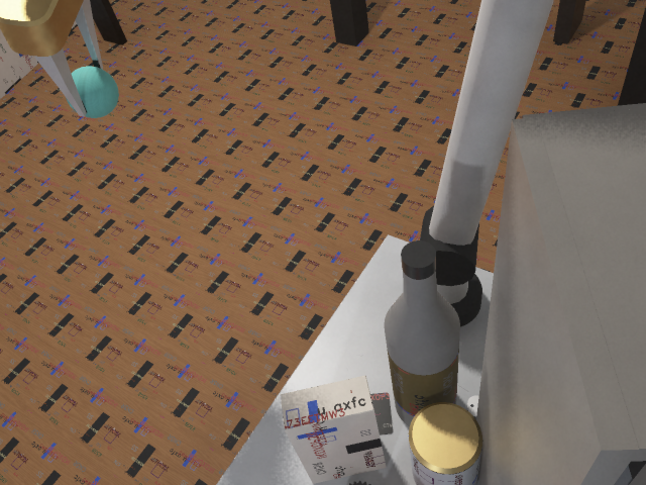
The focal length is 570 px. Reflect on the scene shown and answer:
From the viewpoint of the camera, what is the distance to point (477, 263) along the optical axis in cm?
169.2

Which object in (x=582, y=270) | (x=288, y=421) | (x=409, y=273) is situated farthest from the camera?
(x=288, y=421)

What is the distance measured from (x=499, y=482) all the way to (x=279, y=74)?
2228 millimetres

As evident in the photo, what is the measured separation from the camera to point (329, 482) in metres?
0.678

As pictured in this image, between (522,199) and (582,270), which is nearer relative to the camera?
(582,270)

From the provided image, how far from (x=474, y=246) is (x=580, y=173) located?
40.4 cm

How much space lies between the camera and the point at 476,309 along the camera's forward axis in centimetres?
77.1

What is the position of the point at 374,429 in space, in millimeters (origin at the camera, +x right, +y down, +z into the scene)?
(53, 192, 589)

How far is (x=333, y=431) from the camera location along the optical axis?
576mm

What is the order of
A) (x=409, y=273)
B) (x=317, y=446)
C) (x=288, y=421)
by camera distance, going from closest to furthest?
(x=409, y=273)
(x=288, y=421)
(x=317, y=446)

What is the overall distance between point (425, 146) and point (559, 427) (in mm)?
1856

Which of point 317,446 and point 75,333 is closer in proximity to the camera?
point 317,446

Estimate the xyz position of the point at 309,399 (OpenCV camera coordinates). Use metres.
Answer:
(-0.014, 0.156, 0.571)

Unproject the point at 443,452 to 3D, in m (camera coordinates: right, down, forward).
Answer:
(0.120, 0.208, 0.572)

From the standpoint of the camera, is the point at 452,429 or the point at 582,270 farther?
the point at 452,429

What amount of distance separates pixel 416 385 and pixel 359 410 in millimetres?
81

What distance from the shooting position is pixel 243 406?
59.74 inches

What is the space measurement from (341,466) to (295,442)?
10.1 cm

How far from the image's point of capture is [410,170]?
6.506ft

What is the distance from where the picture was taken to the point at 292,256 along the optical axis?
5.972 ft

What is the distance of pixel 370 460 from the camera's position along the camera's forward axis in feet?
2.138

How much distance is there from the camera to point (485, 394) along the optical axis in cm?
54.1

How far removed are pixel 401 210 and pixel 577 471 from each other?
1.653 meters
